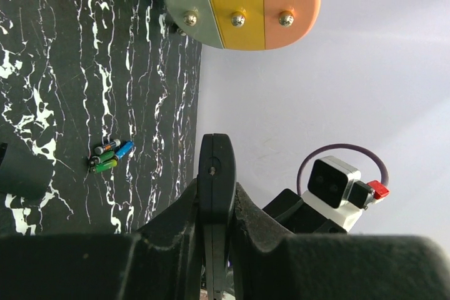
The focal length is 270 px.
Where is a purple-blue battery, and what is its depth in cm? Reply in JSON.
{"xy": [125, 148], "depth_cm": 39.2}
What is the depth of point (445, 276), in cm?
3.1
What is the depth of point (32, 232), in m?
0.260
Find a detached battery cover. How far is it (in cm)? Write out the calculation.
Pixel: (20, 171)
Edge pixels: (11, 193), (26, 150)
Size in the image = √((26 - 11)² + (193 - 150)²) = 46 px
True size ≈ 3.8 cm
Depth = focal length × true size / size in the image = 270 × 3.8 / 46 = 22.3 cm
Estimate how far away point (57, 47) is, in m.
0.261
